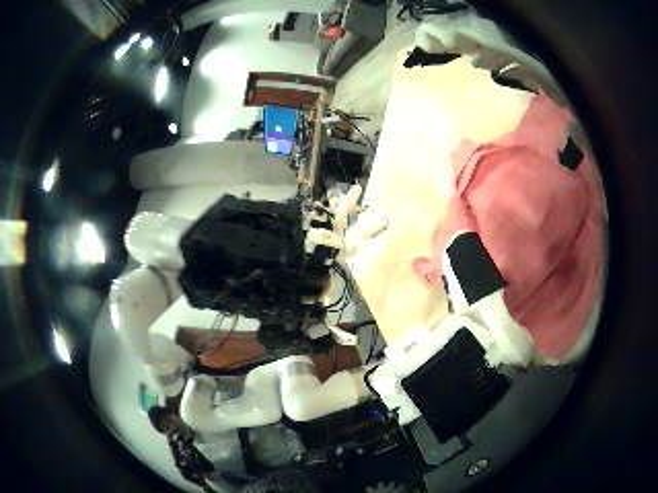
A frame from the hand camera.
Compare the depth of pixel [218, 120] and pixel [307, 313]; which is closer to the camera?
pixel [307, 313]
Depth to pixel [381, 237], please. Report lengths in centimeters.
39.9
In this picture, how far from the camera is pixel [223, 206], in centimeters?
16.0
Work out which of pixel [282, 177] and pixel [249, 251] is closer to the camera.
pixel [249, 251]
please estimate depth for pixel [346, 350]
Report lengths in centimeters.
138.3
